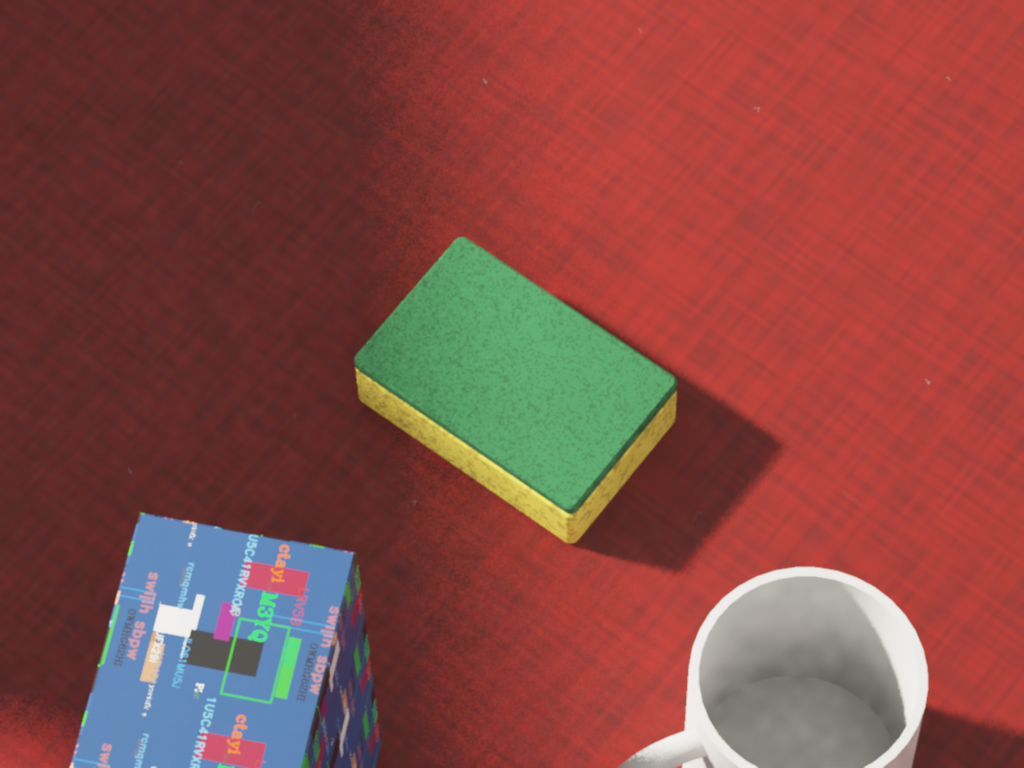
**Question:** What's the depth to the sponge at (516,389)?
a. 0.41 m b. 1.38 m c. 0.75 m d. 0.22 m
**Answer:** b

**Question:** How much distance separates the camera from the surface at (808,577)?
a. 2.43 m b. 1.29 m
**Answer:** b

**Question:** For this image, determine the depth of the surface at (673,293).
a. 1.44 m b. 2.32 m
**Answer:** a

**Question:** Depth estimate for the surface at (62,753), please.
a. 0.67 m b. 1.36 m
**Answer:** b

**Question:** the depth at the surface at (406,337)?
a. 1.39 m b. 2.71 m c. 5.28 m d. 0.72 m
**Answer:** a

**Question:** Is the surface at (527,347) at less than 0.85 m from the camera?
a. Yes b. No
**Answer:** b

